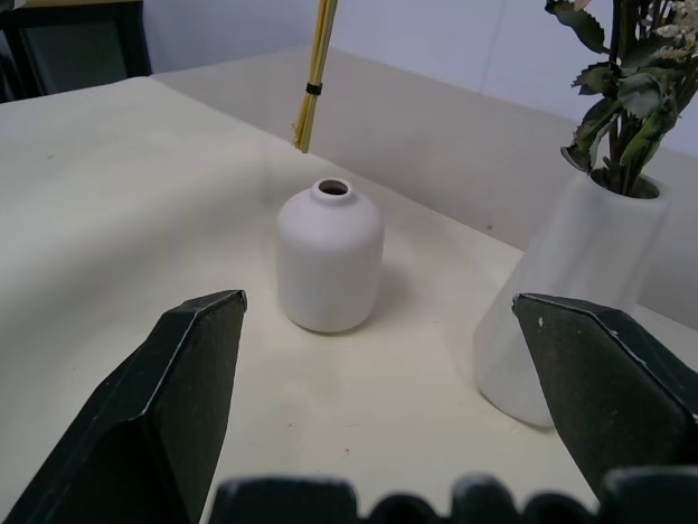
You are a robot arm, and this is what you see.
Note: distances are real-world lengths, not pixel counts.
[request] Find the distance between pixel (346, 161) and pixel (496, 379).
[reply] 32.8 cm
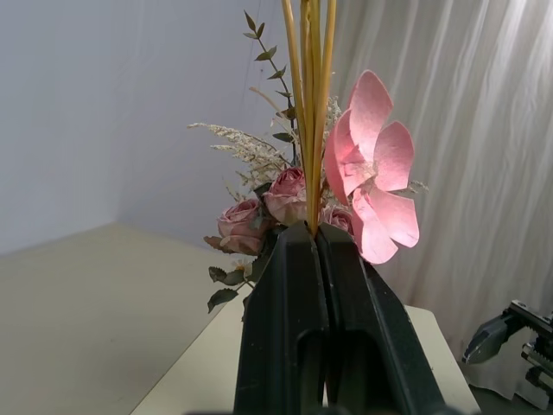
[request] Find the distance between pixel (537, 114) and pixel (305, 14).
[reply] 159.3 cm
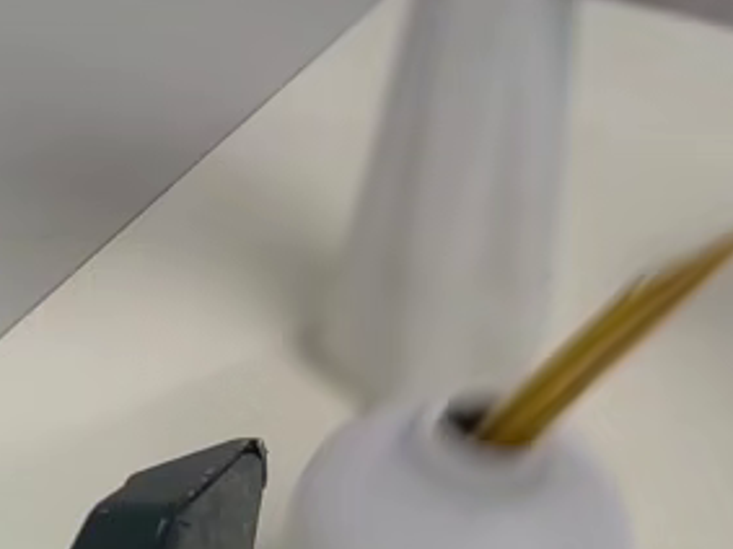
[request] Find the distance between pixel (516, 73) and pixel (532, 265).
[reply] 6.3 cm
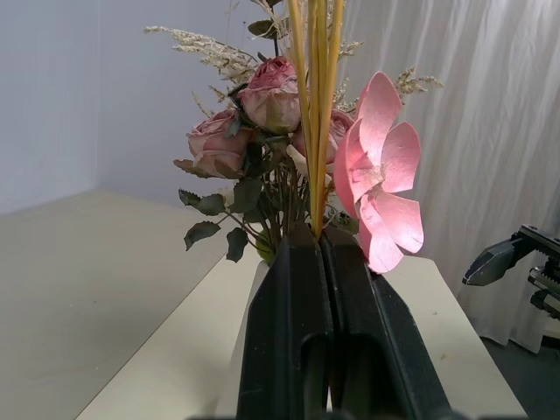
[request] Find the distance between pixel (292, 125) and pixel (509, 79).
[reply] 146.7 cm
